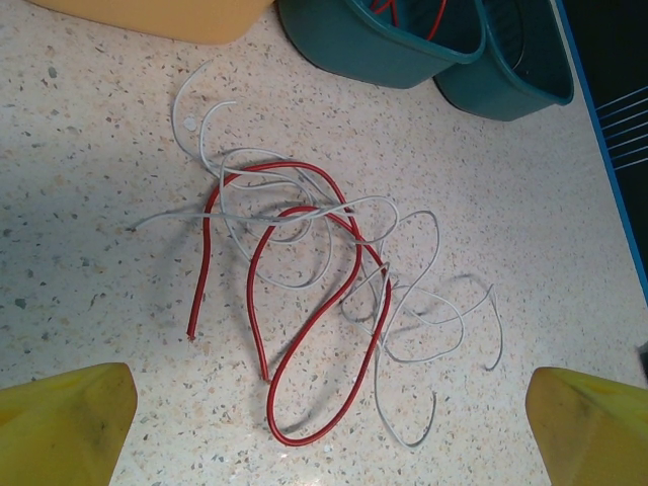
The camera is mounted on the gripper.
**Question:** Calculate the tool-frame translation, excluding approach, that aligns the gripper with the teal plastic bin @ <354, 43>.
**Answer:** 0.014 metres right and 0.073 metres up

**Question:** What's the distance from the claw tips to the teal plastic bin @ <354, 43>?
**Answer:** approximately 0.221 metres

